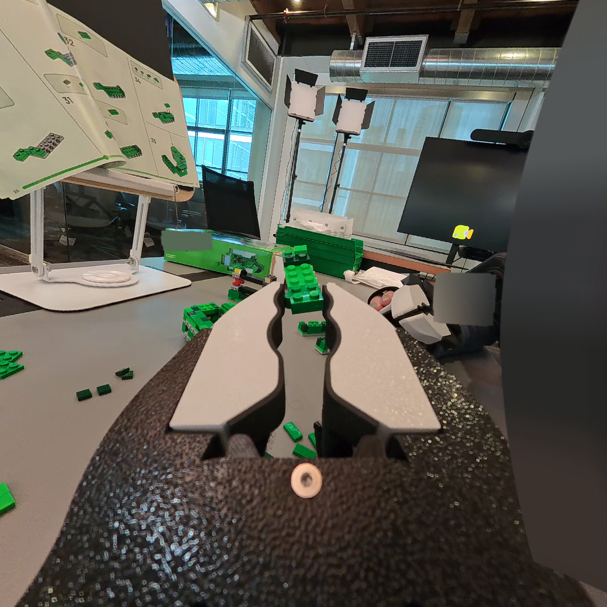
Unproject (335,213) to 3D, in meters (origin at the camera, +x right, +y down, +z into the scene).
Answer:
(0.581, -1.619, 4.569)

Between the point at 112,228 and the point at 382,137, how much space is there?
4.036 metres

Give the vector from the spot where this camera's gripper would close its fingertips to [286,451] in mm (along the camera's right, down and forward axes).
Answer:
(-13, 116, 41)

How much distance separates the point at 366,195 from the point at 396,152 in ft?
2.447

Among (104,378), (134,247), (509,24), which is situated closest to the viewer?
(104,378)

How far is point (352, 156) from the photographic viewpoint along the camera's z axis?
13.953 ft

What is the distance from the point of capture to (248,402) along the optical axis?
0.068 meters

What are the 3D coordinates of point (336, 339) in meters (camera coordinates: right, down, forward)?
(0.012, 0.013, 0.093)

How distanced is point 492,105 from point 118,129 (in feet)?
16.002

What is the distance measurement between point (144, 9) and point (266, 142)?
14.807 feet

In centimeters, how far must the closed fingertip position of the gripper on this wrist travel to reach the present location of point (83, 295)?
36.4

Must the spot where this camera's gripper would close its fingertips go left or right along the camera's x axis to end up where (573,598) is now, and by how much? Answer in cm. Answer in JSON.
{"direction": "right", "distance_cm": 4.2}

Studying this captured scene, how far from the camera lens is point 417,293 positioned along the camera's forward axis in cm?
25.9

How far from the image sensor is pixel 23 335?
0.817ft

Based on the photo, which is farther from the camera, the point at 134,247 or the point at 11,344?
the point at 134,247

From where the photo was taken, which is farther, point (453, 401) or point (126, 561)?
point (453, 401)

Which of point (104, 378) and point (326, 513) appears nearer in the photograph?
point (326, 513)

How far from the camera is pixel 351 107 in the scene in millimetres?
2068

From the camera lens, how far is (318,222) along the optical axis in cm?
90.1

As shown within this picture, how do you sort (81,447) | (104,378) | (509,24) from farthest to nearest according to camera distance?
(509,24) > (104,378) > (81,447)

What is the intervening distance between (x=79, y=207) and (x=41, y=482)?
11.935 feet

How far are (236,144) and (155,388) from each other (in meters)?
5.673

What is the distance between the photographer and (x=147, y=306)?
0.366 meters

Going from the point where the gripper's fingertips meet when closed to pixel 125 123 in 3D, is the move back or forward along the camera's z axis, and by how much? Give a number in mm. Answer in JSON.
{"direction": "forward", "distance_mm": 227}

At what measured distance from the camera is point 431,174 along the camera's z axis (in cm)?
268.0

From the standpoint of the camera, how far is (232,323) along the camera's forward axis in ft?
0.319

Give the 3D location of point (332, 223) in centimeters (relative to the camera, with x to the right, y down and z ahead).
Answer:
(10.1, -28.0, 89.6)
